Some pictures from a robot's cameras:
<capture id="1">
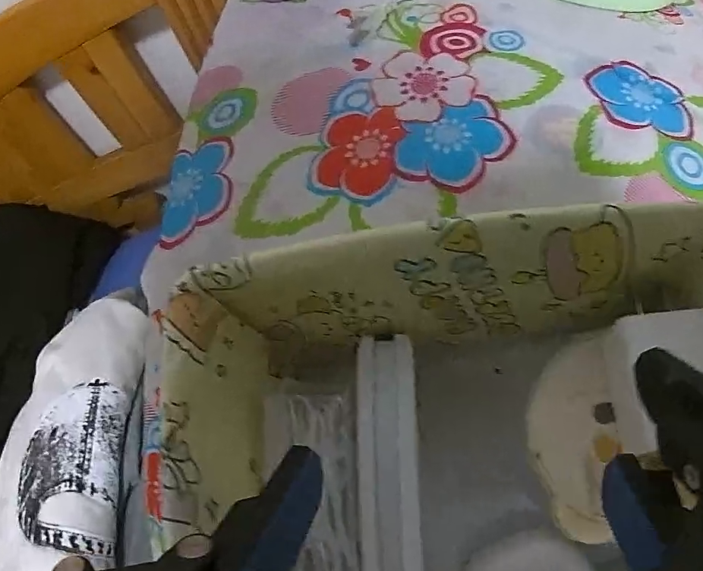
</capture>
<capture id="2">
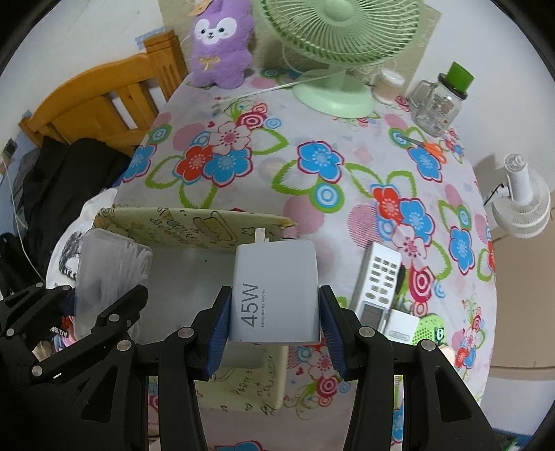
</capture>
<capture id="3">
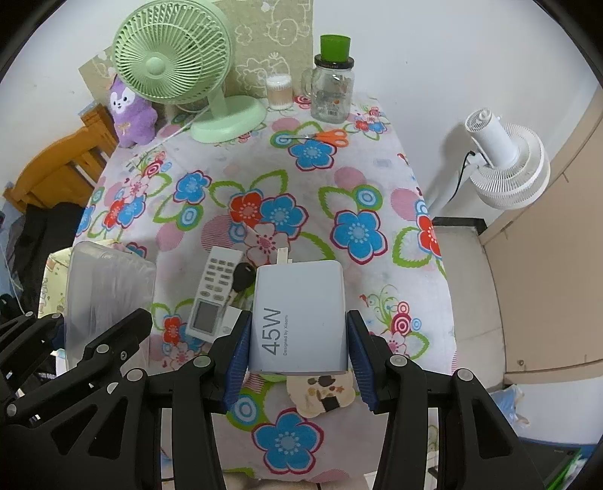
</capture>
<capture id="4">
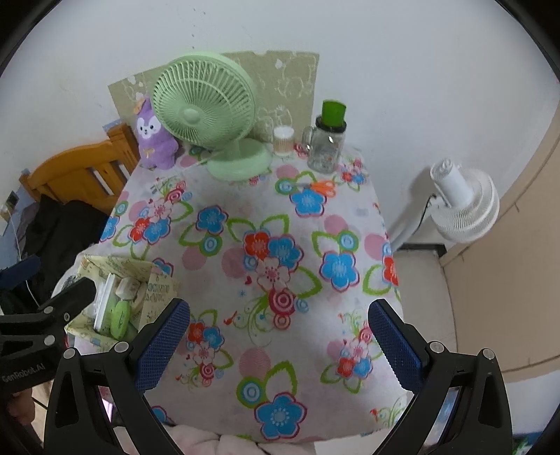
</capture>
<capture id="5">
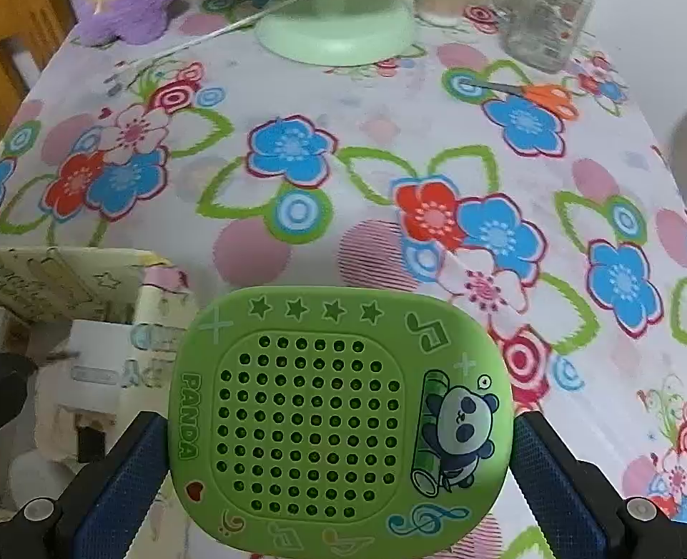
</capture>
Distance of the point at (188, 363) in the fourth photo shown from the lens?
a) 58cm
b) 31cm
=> b) 31cm
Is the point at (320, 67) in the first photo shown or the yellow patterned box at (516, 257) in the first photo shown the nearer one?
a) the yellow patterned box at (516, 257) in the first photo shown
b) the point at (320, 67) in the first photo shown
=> a) the yellow patterned box at (516, 257) in the first photo shown
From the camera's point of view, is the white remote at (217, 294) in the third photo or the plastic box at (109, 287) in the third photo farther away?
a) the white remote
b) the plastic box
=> a) the white remote
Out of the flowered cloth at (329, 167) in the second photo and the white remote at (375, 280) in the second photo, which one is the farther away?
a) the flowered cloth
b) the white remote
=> a) the flowered cloth
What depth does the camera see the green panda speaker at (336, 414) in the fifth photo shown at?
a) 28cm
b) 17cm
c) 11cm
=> c) 11cm
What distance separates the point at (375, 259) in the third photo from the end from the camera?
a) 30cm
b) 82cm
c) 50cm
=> a) 30cm
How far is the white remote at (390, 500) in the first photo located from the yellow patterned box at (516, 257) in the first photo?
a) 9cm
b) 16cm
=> a) 9cm
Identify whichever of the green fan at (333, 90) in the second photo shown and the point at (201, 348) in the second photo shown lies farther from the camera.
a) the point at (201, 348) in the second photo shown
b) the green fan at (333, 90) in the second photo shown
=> b) the green fan at (333, 90) in the second photo shown
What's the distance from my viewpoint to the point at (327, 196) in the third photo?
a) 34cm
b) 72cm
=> a) 34cm
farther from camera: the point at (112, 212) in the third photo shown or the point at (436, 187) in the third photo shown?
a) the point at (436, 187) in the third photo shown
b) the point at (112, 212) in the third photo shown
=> a) the point at (436, 187) in the third photo shown
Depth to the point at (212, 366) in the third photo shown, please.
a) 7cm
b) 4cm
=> a) 7cm
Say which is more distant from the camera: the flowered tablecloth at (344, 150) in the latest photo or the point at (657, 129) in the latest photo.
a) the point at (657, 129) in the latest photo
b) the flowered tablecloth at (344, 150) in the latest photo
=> a) the point at (657, 129) in the latest photo
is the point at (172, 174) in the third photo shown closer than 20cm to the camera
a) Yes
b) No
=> b) No
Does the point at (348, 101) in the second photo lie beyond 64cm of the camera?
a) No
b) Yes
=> a) No
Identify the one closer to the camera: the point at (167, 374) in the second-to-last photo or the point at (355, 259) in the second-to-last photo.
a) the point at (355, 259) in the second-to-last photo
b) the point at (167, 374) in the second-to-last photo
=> b) the point at (167, 374) in the second-to-last photo
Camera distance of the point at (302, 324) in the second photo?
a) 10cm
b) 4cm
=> a) 10cm
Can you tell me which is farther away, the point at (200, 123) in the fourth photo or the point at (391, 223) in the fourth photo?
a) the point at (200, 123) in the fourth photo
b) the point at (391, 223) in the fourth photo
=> b) the point at (391, 223) in the fourth photo
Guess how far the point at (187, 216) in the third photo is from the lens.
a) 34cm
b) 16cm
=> a) 34cm
